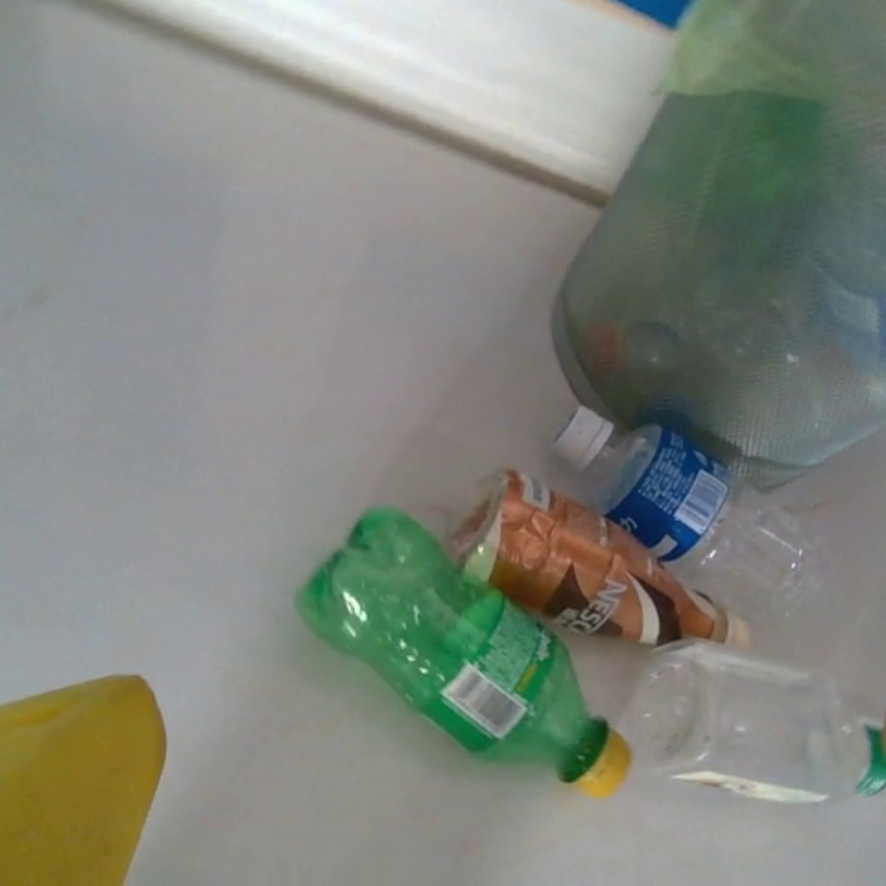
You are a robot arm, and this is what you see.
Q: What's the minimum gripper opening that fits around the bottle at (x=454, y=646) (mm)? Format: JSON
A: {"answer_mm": 55}
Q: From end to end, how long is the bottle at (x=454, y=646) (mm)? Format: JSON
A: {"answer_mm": 157}
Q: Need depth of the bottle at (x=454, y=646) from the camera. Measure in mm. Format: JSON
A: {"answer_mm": 284}
